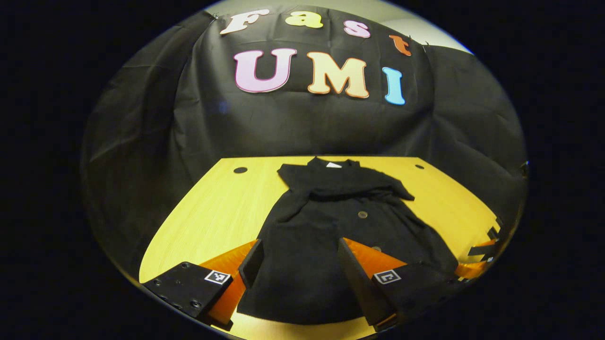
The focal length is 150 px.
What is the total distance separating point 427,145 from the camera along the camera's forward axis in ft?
2.614

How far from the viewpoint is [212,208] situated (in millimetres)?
293

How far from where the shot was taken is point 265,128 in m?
0.671

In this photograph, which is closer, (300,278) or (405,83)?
(300,278)

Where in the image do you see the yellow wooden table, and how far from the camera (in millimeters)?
[212, 212], 279 millimeters

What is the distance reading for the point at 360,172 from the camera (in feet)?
1.239

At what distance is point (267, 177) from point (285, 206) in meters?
0.178

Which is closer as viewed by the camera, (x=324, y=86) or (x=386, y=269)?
(x=386, y=269)

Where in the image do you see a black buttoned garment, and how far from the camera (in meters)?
[326, 226], 0.244 meters

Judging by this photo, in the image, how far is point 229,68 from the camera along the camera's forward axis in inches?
20.08

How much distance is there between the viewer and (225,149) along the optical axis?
70.6 cm

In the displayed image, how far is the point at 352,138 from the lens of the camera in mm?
743

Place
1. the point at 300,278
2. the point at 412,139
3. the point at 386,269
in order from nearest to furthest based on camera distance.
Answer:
the point at 386,269
the point at 300,278
the point at 412,139

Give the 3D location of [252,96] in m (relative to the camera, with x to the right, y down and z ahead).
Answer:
(-0.234, -0.400, 0.590)

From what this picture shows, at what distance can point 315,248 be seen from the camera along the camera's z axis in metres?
0.207

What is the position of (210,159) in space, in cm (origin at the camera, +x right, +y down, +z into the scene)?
(-51.9, -8.0, 72.8)

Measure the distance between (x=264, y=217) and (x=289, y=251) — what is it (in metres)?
0.106

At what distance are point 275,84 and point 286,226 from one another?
66.5 cm

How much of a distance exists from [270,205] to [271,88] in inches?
23.34
